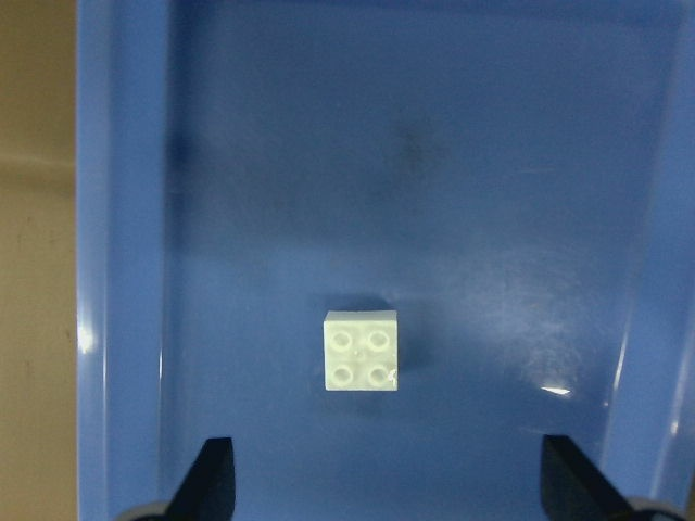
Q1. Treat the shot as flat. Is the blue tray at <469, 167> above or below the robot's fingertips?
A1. In the shot, the blue tray at <469, 167> is above the robot's fingertips.

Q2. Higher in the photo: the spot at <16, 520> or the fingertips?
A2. In the photo, the fingertips appear higher than the spot at <16, 520>.

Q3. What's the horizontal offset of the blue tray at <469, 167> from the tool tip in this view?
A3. Probably 49 mm to the right.

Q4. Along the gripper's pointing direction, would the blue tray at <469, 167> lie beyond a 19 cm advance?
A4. no

